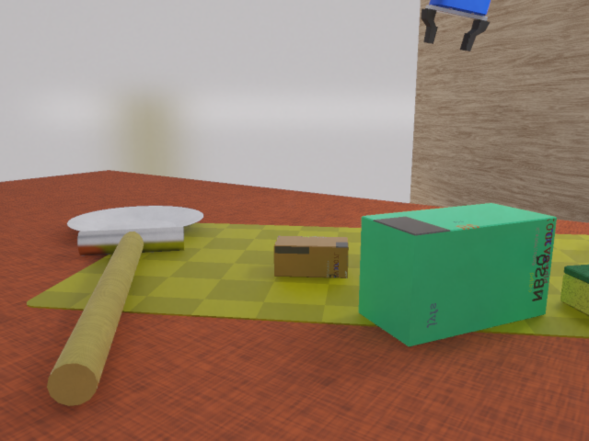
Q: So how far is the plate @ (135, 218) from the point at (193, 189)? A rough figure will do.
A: Approx. 31 cm.
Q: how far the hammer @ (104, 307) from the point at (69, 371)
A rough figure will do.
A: Approx. 8 cm.
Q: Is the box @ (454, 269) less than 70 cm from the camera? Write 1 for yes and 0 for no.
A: 1
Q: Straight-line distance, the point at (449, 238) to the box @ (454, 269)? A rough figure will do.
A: Approx. 2 cm.
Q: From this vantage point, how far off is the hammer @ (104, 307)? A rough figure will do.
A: Approx. 34 cm.
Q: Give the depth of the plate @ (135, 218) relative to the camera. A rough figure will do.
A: Approx. 70 cm.
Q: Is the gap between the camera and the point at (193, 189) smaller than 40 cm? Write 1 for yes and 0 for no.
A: 0
